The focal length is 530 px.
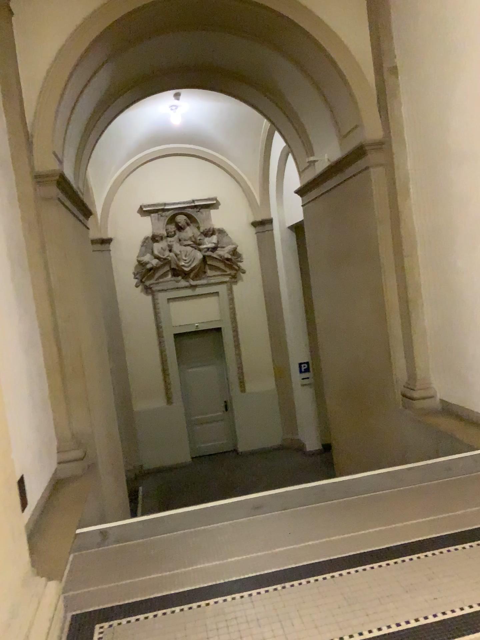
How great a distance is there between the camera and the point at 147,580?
105 inches

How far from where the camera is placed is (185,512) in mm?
3375

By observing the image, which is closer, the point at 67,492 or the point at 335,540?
the point at 335,540

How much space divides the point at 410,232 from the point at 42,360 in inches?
134

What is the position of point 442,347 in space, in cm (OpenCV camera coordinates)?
(186, 32, 485)

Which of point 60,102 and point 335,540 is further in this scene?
point 60,102

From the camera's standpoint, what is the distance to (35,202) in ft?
14.5

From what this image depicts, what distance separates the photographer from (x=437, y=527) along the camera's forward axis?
2795 millimetres

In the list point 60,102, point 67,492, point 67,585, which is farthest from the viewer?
point 60,102

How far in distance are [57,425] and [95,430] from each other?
43cm

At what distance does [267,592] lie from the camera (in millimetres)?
2428

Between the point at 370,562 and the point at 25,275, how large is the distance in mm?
3058

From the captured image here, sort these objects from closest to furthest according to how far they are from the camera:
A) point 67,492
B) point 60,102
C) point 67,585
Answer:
point 67,585 < point 67,492 < point 60,102

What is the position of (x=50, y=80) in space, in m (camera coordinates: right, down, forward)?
(-1.63, -2.01, 4.59)

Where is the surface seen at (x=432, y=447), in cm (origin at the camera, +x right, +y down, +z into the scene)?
(173, 120, 475)

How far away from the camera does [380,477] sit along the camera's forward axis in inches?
139

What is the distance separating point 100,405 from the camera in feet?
16.3

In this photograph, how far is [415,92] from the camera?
14.9 ft

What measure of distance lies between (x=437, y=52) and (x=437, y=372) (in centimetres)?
274

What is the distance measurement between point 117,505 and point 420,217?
12.1ft

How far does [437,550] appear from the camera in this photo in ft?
8.57

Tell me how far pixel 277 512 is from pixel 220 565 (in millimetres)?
640
